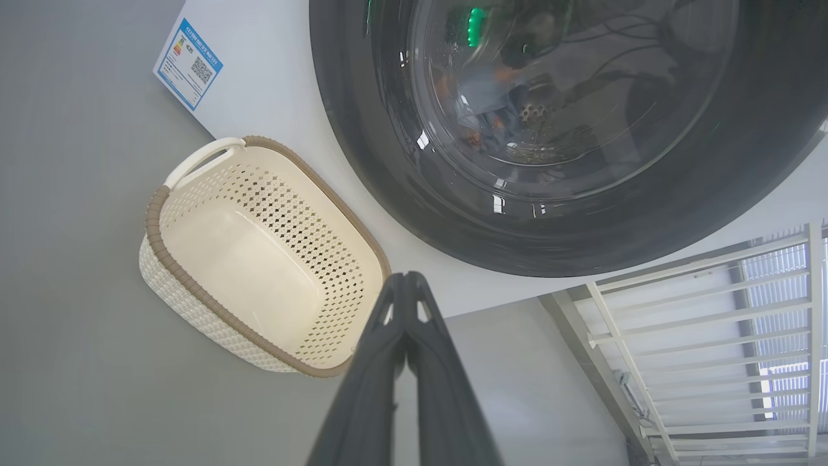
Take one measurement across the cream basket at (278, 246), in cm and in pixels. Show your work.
Real size ≈ 23.0 cm
Endpoints: (205, 333), (328, 187)
Size in the image = √((328 - 205)² + (333 - 187)²) = 191 px
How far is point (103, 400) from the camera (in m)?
0.282
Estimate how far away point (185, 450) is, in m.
0.317
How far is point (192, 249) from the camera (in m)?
0.406
